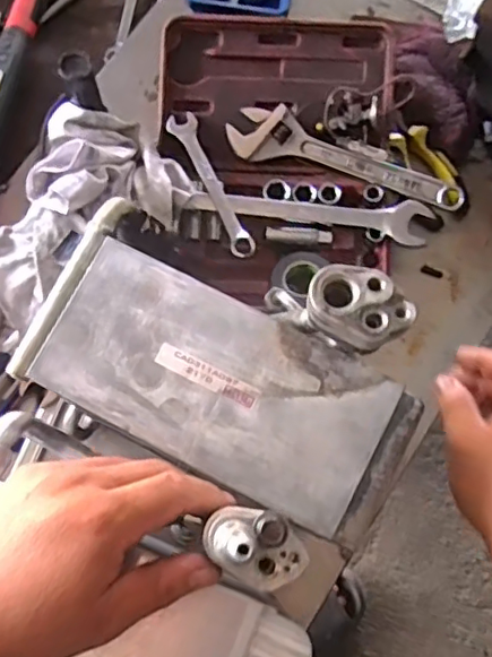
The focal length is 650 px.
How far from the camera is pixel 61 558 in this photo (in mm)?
295

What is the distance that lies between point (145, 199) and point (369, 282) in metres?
0.320

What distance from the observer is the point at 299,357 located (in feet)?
1.260

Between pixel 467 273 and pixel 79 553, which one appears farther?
pixel 467 273

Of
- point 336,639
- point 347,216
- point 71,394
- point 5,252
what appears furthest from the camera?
point 336,639

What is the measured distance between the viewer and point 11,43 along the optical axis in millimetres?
712

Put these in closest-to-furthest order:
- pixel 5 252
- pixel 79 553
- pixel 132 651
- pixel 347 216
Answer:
pixel 79 553 < pixel 132 651 < pixel 5 252 < pixel 347 216

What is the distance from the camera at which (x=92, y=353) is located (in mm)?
385

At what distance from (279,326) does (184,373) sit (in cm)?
6.3

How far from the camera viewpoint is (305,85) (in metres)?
0.682

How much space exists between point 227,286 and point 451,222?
0.808ft

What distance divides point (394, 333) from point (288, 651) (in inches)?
7.34

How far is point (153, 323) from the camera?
38.9 centimetres

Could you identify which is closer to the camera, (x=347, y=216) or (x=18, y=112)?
(x=347, y=216)

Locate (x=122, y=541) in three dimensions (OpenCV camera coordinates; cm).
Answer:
(-5.9, 10.3, 30.5)

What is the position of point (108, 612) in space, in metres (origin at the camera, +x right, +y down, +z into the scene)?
(-0.067, 0.138, 0.304)

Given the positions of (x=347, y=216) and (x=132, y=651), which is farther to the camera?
(x=347, y=216)

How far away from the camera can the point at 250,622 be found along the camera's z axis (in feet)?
1.150

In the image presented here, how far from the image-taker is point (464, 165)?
0.698 m

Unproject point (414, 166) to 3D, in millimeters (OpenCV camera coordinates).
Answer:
(176, -169, 698)

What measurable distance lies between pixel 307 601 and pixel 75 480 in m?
0.333

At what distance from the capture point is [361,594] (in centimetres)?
126.1

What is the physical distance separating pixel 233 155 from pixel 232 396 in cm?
36.3
